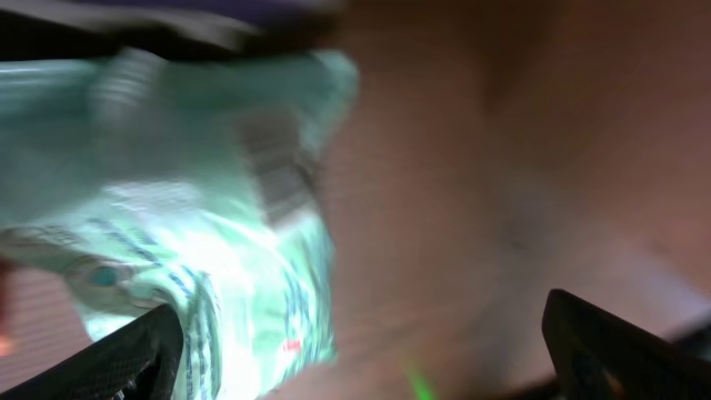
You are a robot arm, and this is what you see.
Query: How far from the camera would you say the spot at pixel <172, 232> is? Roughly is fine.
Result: Approximately 11 cm.
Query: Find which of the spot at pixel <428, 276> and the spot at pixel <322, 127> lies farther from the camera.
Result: The more distant is the spot at pixel <428, 276>.
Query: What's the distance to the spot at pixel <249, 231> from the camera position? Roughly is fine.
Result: 12 cm, roughly.
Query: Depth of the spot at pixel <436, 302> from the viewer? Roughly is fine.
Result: Depth: 20 cm.
